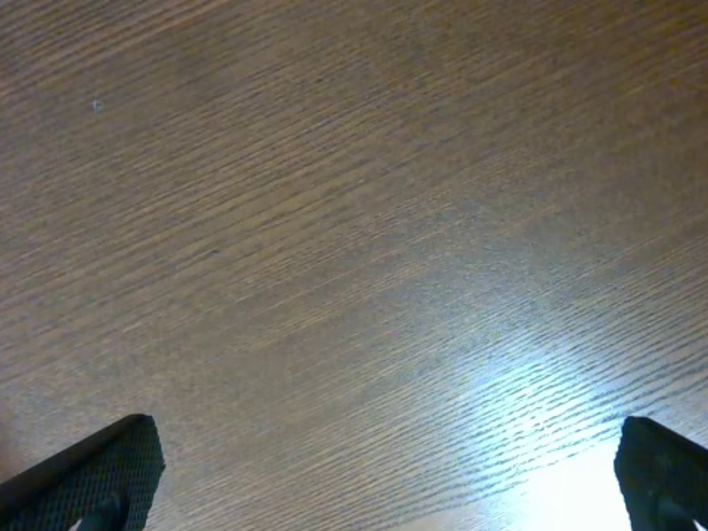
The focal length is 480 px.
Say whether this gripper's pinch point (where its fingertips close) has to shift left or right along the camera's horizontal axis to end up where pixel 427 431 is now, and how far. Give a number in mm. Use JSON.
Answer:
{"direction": "right", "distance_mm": 32}

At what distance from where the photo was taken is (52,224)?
21.2cm

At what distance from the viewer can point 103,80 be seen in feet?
0.665

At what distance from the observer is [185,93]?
0.206 m

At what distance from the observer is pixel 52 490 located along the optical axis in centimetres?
6.9

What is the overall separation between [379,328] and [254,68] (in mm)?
130

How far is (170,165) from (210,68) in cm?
4.5

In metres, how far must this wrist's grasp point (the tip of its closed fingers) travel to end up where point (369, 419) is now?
0.154

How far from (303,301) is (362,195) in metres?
0.057

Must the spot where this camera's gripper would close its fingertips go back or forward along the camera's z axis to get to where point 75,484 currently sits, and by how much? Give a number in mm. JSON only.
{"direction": "back", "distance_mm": 21}

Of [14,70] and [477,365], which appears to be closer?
[14,70]

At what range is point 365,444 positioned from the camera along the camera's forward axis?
9.63 inches

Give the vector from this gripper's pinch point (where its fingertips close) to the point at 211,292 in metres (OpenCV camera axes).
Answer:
(-0.070, -0.022, 0.128)

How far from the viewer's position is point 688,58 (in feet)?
0.721

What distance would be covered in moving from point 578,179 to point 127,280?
216mm

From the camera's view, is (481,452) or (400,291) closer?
(400,291)

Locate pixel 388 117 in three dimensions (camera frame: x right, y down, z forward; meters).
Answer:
(0.016, -0.067, 0.215)

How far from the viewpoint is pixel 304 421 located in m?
0.239

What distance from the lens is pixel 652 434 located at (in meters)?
0.080

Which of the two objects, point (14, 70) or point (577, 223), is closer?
point (14, 70)

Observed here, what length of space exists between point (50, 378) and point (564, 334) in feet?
0.812

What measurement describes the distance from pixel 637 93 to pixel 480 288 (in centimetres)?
12.1

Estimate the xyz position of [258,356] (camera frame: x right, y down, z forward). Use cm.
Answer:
(-4.5, 4.3, 23.1)

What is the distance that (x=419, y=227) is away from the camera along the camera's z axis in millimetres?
225

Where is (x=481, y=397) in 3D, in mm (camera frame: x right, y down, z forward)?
(67, 69, 245)
